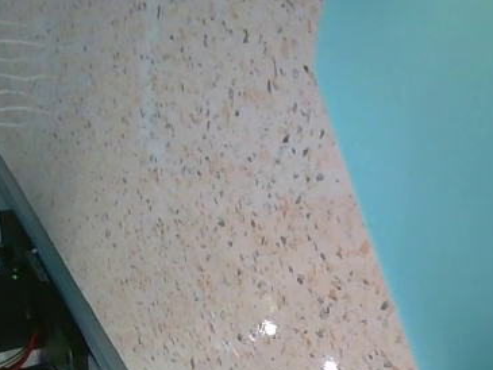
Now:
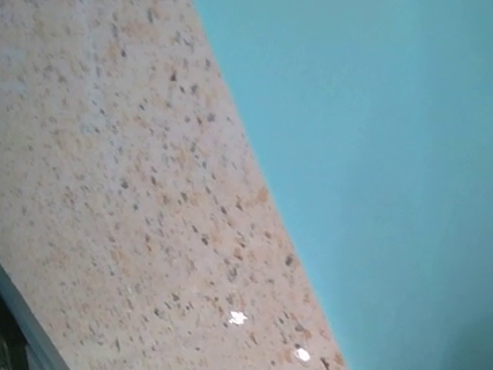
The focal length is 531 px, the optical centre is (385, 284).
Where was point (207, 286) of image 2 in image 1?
[297, 320]
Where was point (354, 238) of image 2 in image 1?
[452, 294]
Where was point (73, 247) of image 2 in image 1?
[157, 272]
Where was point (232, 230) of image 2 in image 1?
[330, 274]
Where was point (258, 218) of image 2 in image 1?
[358, 266]
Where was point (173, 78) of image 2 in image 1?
[285, 140]
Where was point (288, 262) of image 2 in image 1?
[383, 307]
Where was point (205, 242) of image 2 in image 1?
[300, 281]
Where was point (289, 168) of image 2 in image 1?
[394, 229]
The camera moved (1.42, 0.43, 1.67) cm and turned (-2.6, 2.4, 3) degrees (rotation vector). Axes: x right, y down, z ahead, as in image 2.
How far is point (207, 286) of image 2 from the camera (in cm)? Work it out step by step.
In image 1: (297, 320)
Lens distortion: small
Corrected for the turn = (297, 320) rotated by (2.6, -2.4, -3) degrees = (276, 301)
Parallax in x = 276 - 207 = 69 px
Pixels from centre = 276 - 385 = -109 px
Depth = (focal length * move right - pixels from centre * move ahead) / parallax = (531 * 1.42 - (-109) * 1.67) / 69 = (754.02 - (-182.03)) / 69 = 936.05 / 69 = 13.6 cm
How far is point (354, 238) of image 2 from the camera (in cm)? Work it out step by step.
In image 1: (452, 294)
Lens distortion: small
Corrected for the turn = (452, 294) rotated by (2.6, -2.4, -3) degrees = (429, 267)
Parallax in x = 429 - 354 = 75 px
Pixels from centre = 429 - 385 = 44 px
Depth = (focal length * move right - pixels from centre * move ahead) / parallax = (531 * 1.42 - 44 * 1.67) / 75 = (754.02 - 73.48) / 75 = 680.54 / 75 = 9.1 cm
